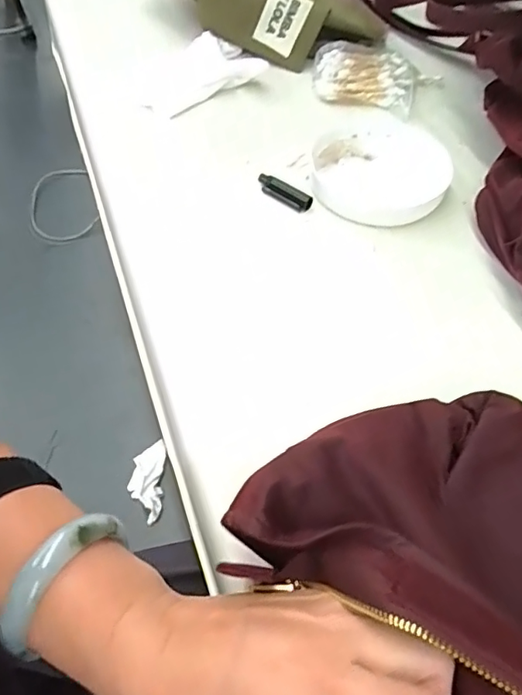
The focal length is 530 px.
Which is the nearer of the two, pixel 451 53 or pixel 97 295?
pixel 451 53

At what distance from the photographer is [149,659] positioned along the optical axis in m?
0.201

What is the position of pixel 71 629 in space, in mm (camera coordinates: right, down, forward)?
(-75, 112, 211)

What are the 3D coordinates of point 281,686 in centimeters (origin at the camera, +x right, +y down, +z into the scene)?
(0.7, 11.2, 17.6)

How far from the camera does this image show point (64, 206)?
5.117ft

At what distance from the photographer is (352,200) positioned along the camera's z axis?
0.422 meters

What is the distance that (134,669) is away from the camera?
0.663ft

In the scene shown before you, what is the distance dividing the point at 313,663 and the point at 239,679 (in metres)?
0.027

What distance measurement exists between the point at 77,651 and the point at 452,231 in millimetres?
364

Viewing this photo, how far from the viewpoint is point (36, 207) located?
62.63 inches

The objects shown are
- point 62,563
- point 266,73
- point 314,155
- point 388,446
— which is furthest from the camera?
point 266,73

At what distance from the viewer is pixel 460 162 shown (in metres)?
0.453

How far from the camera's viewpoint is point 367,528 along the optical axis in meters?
0.218

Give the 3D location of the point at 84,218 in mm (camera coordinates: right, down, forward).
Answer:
(-513, -376, 1547)

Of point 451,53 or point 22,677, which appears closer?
point 22,677

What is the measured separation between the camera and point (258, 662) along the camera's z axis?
0.599 ft

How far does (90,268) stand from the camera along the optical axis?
57.81 inches

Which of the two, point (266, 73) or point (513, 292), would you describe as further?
point (266, 73)

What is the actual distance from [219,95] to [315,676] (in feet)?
1.596

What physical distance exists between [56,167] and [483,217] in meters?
1.465

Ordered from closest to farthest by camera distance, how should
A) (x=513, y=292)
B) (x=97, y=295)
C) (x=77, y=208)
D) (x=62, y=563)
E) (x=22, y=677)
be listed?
(x=62, y=563) → (x=22, y=677) → (x=513, y=292) → (x=97, y=295) → (x=77, y=208)

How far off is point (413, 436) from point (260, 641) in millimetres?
127

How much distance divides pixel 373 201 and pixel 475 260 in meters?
0.090
